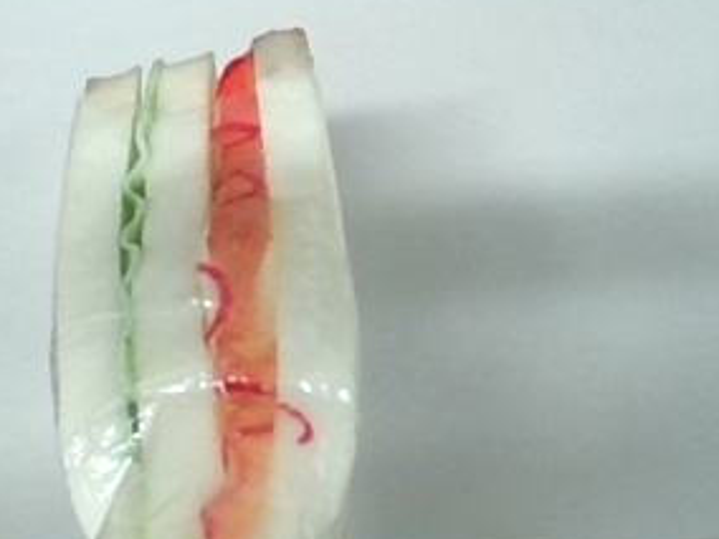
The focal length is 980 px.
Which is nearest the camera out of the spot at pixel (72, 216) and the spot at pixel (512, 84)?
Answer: I'd say the spot at pixel (72, 216).
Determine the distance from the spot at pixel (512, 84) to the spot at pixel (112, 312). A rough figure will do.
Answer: Around 19 centimeters, point to point.
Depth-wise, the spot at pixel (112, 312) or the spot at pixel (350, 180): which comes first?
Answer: Should be the spot at pixel (112, 312).
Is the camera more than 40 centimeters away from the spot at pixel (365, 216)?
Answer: No.
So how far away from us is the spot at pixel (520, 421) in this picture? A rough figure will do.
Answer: 33 centimeters.
